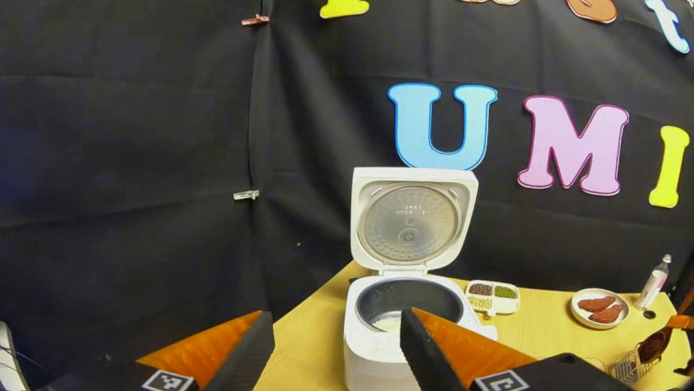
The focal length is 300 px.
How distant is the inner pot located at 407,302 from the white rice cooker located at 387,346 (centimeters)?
approx 24.5 centimeters
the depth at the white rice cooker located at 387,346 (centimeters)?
Depth: 36.4 centimeters.
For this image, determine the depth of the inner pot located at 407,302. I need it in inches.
The depth is 23.5 inches.
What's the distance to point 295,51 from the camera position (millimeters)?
Looks like 910 millimeters.
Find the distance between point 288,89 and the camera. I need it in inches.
Depth: 37.7 inches.
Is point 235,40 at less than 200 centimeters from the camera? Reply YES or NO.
YES
